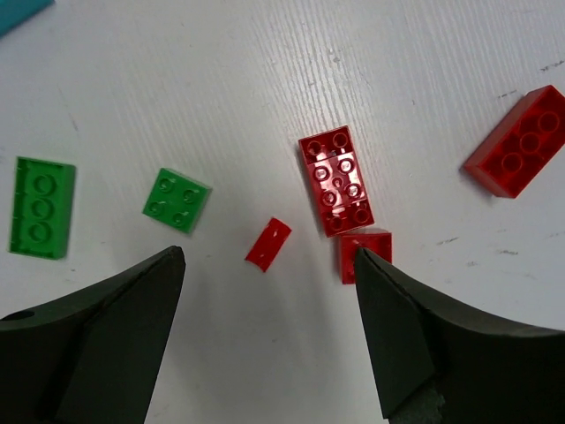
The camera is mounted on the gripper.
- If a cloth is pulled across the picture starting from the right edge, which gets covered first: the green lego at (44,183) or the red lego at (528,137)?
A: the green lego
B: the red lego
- B
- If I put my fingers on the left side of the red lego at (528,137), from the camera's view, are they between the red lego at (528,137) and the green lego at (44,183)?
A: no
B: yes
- B
